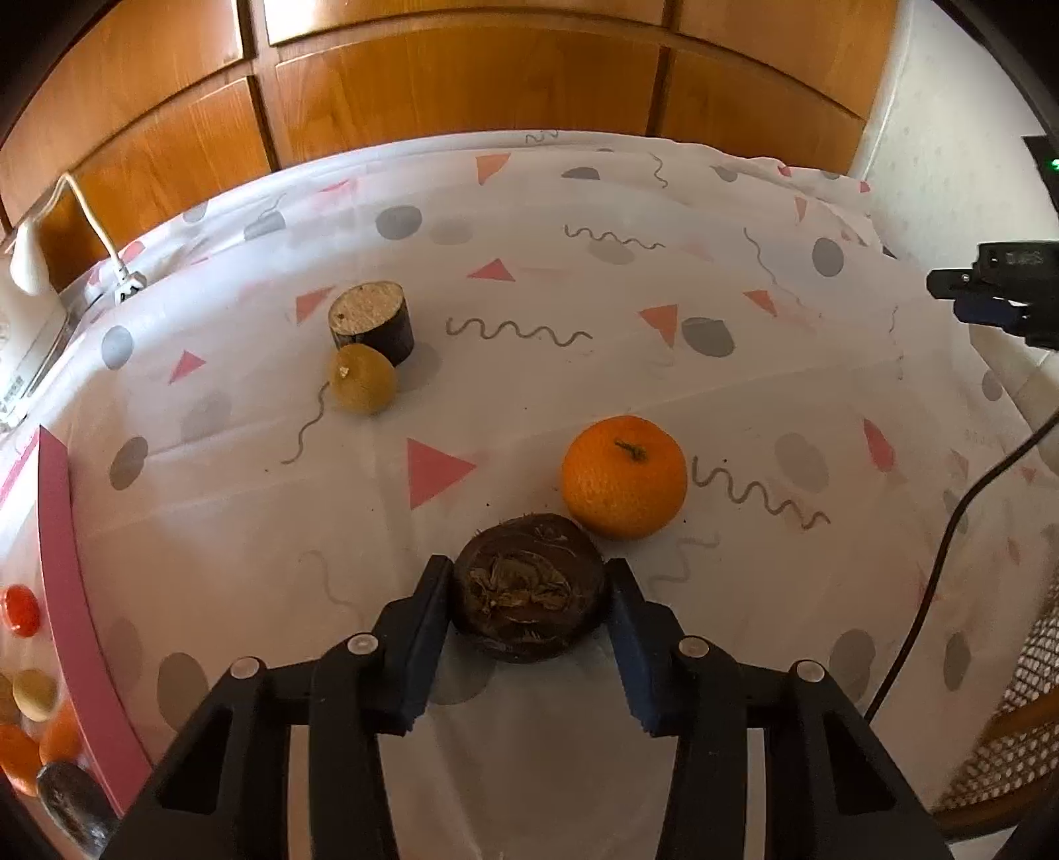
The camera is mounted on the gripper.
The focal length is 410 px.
the dark brown round fruit located at (528, 596) span across - 4.1 cm
farther from viewpoint the small yellow-brown fruit located at (363, 379) vs the orange located at (624, 485) - The small yellow-brown fruit
range the small yellow-brown fruit located at (363, 379) to the patterned tablecloth located at (530, 278) - 11.4 cm
distance camera to the dark brown round fruit located at (528, 596) - 9.9 cm
depth reading for the patterned tablecloth located at (530, 278) - 20.7 cm
